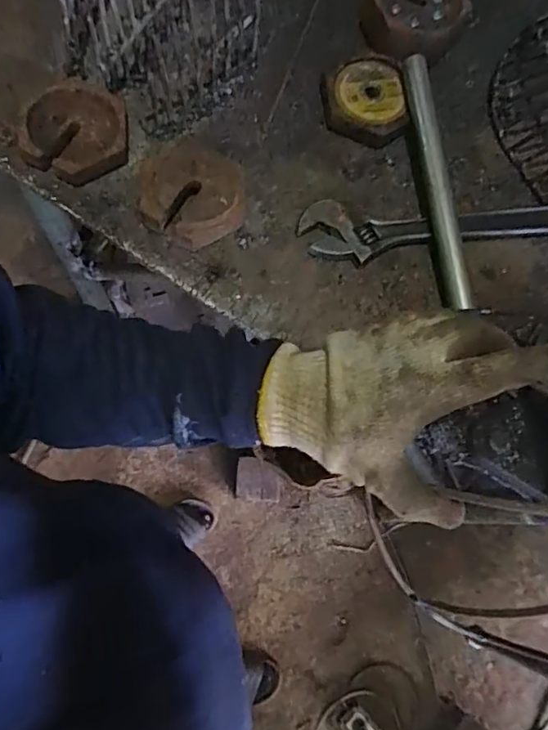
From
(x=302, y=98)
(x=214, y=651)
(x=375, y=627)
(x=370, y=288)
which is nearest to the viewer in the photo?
(x=214, y=651)

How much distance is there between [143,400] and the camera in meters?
0.342

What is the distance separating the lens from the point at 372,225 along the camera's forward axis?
51.5 cm

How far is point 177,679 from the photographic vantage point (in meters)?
0.287

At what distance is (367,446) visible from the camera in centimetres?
32.2

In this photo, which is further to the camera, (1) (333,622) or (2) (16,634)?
(1) (333,622)

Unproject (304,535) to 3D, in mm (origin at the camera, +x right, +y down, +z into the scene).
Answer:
(73, 412, 1299)

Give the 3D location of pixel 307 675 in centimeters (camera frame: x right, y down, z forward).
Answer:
(7.3, 70.1, 122.4)

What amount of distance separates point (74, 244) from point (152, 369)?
1.912 feet

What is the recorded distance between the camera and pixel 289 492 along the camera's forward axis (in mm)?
1310

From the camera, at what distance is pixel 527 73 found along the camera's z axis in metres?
0.564

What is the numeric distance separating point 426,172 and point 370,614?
1065 millimetres

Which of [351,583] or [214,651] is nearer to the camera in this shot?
[214,651]

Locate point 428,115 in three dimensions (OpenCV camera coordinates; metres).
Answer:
(0.149, -0.242, 0.513)

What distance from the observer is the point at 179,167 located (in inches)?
19.07

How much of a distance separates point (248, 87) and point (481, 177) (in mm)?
266

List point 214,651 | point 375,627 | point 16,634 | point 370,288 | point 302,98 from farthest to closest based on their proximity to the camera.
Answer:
point 375,627
point 302,98
point 370,288
point 214,651
point 16,634

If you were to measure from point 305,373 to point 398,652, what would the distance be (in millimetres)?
1134

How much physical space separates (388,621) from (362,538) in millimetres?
187

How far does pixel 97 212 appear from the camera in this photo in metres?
0.491

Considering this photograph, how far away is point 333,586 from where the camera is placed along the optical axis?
127.3 cm

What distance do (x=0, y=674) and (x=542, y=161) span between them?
623 millimetres

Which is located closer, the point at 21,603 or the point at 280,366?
the point at 21,603
